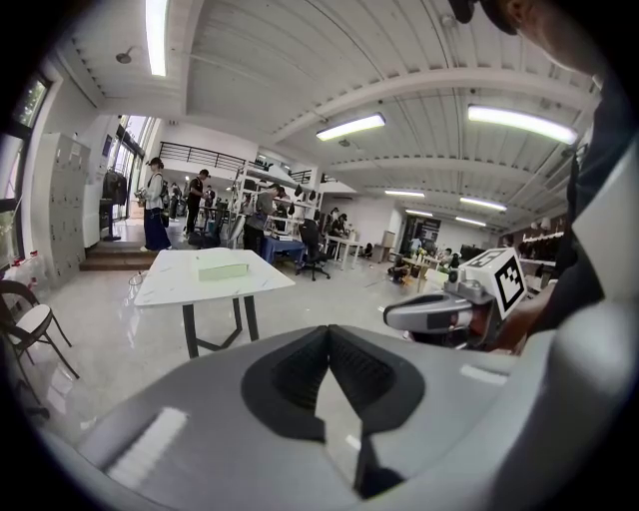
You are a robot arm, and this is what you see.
(1) If I drew a straight line from the spot at x=416, y=126 to the point located at x=223, y=268, how long would it be? Use feet. No need to be exact.
Solution: 10 feet
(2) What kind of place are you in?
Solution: A large, busy indoor workshop or lab
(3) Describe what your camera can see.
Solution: A wide fisheye view shows a bright open workshop with a curved, ribbed ceiling and long strip lights. A white table with a pale green object on it stands to the left, with a chair beside it, and several people are in the background. Dark gripper fingers are in the foreground, and a person on the right is close to a device with a black-and-white square marker.
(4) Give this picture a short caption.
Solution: Gripper's fisheye view of a busy workshop
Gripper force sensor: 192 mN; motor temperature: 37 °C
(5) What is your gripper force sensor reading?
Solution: 192 mN
(6) Tell me the distance from the viewpoint to the point located at x=223, y=268. Use feet. No need to be exact.
Solution: 2 feet
